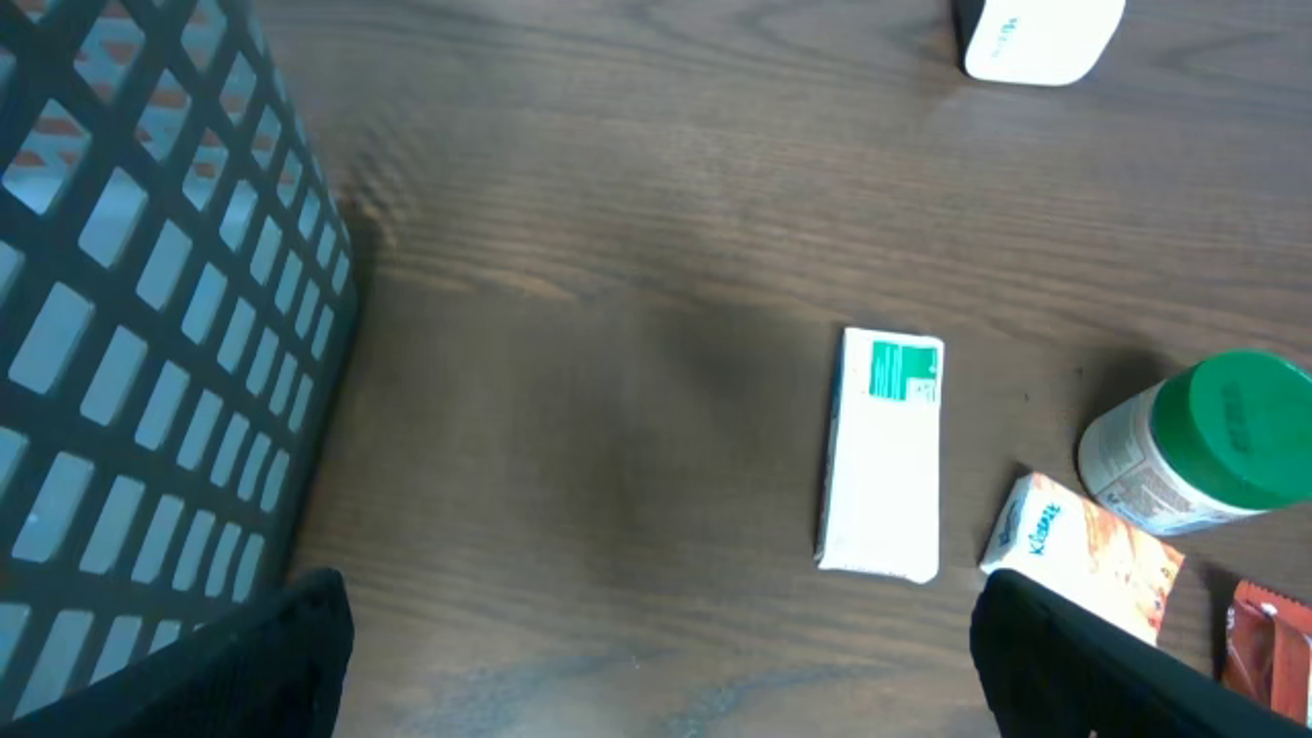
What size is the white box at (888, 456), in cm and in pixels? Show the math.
True size ≈ 12.2 cm
Edge pixels: (876, 572), (901, 335)
Apparent size = √((901 - 876)² + (572 - 335)²) = 238 px
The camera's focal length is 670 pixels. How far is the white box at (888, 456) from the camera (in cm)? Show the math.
Depth = focal length · true size / apparent size = 670 · 12.2 / 238 = 34.3 cm
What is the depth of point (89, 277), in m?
0.168
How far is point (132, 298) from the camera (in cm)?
18.4
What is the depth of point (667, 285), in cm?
38.6
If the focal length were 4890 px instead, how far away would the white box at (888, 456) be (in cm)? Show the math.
Depth = focal length · true size / apparent size = 4890 · 12.2 / 238 = 250.7 cm
